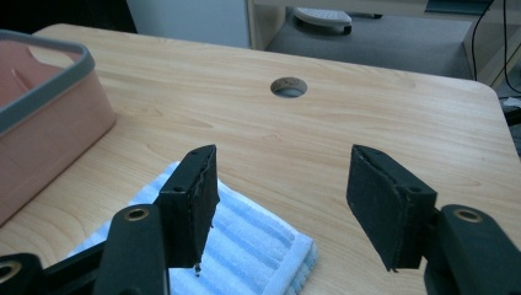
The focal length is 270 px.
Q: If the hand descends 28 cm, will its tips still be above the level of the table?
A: No
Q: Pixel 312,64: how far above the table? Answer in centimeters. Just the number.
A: 0.0
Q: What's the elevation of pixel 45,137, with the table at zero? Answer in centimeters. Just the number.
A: 4.7
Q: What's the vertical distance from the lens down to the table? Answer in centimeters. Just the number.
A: 20.9
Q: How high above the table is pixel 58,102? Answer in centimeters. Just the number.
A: 6.8
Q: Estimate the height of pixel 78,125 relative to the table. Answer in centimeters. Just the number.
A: 3.5
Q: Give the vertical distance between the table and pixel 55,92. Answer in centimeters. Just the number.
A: 7.8
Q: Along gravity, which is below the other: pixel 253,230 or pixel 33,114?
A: pixel 253,230
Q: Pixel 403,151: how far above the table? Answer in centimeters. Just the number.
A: 0.0
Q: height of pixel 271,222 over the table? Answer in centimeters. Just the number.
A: 2.3
